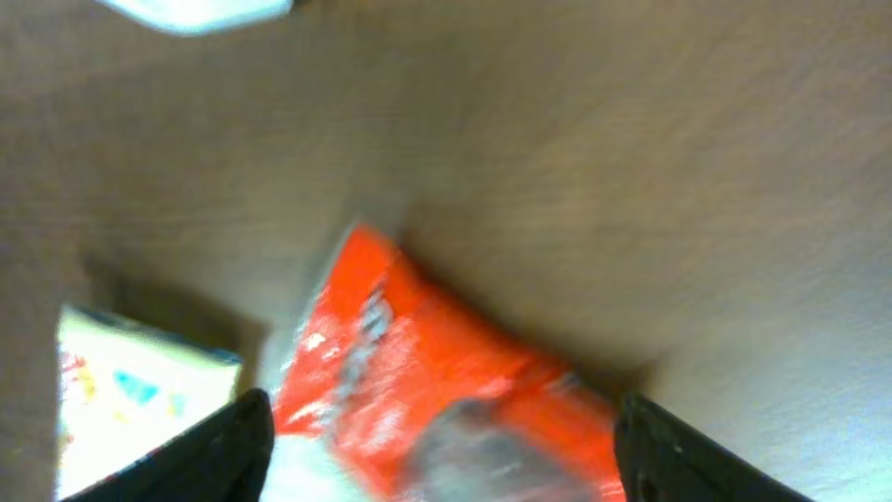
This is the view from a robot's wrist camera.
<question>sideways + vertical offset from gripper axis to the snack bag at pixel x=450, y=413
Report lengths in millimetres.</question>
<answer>3 mm right and 48 mm down</answer>
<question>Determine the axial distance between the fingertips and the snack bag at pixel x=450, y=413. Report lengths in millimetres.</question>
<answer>Approximately 49 mm</answer>
